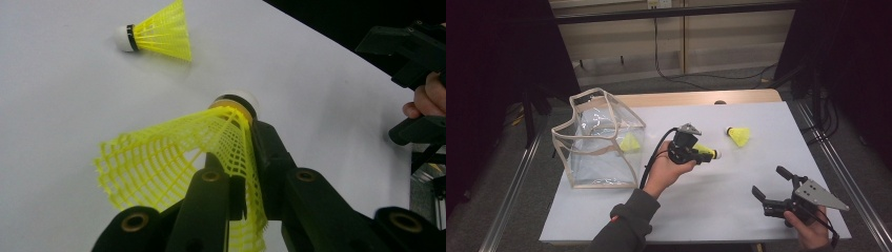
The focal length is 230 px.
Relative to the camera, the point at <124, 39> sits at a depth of 24 cm.
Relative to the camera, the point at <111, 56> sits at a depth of 25 cm.
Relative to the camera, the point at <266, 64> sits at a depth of 31 cm.
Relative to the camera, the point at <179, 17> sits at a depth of 23 cm.
